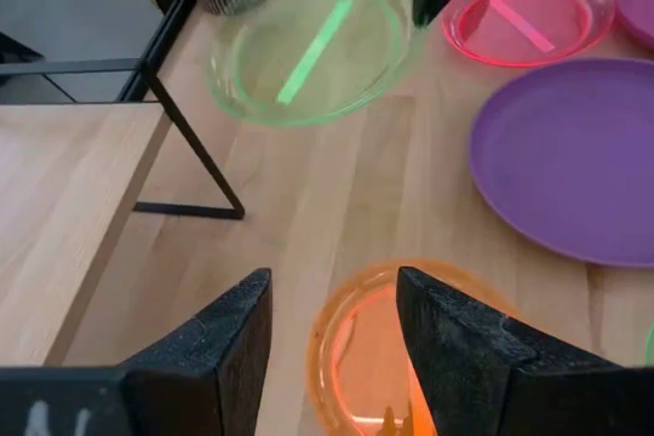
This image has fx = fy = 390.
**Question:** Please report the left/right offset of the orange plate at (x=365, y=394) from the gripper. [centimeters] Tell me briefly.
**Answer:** For the orange plate at (x=365, y=394): 3.7 centimeters right.

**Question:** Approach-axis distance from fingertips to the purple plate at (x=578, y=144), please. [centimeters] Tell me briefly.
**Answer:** 23.8 centimeters from the fingertips.

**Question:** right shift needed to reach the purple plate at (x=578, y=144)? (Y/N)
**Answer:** Y

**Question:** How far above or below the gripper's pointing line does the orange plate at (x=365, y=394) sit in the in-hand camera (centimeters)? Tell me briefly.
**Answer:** It's 16.2 centimeters down.

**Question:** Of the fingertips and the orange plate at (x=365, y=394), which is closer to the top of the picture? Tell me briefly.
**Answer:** The fingertips are closer to the top edge than the orange plate at (x=365, y=394).

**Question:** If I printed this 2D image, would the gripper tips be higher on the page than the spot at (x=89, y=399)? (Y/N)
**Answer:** Y.

